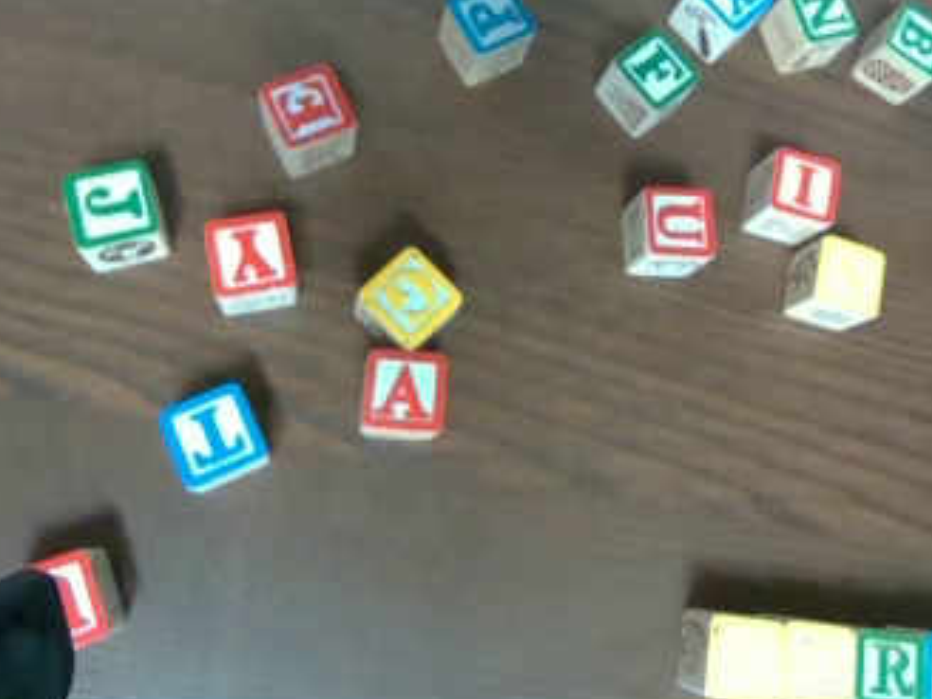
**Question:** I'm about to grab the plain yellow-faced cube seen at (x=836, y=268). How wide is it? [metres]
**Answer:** 0.037 m

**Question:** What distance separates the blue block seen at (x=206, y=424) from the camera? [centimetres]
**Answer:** 33.0 cm

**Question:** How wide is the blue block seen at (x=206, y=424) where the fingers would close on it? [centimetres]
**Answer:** 3.0 cm

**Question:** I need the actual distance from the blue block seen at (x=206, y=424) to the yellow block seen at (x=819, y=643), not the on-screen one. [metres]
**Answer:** 0.246 m

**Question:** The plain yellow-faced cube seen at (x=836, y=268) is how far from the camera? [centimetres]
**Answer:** 39.5 cm

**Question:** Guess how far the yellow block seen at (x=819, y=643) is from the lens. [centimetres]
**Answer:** 35.5 cm

